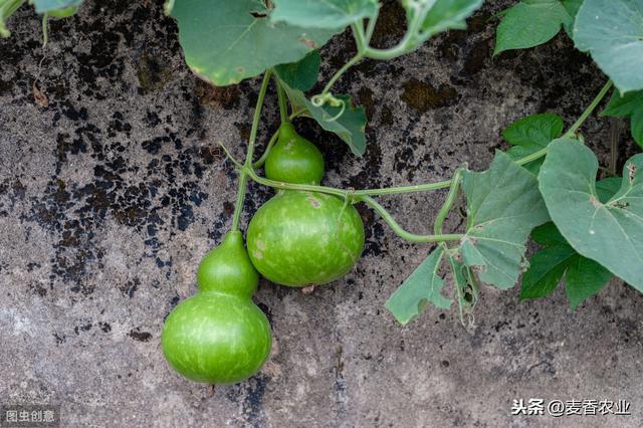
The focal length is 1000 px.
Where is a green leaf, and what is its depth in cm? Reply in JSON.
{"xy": [499, 220], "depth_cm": 95.6}
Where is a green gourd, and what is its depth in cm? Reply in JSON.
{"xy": [219, 321], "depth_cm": 98.4}
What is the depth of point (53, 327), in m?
1.11
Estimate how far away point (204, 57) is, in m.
0.93
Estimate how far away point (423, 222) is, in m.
1.13
